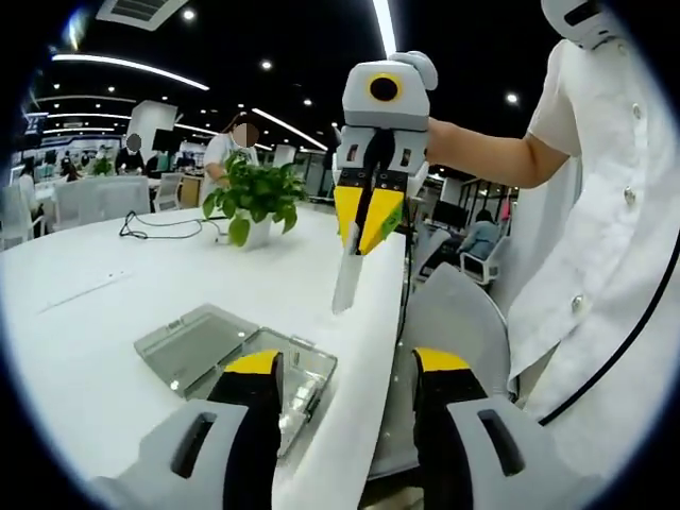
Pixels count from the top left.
The distance from the camera to the box @ (x=203, y=341) is 10 inches.
The distance from the camera to point (x=504, y=363) is 6 inches.
The distance from the camera to point (x=337, y=258) is 32 inches.
The distance from the camera to point (x=364, y=350) is 14 inches.
The distance from the camera to point (x=317, y=182) is 196 inches.
The distance from the camera to point (x=206, y=111) is 153 inches.
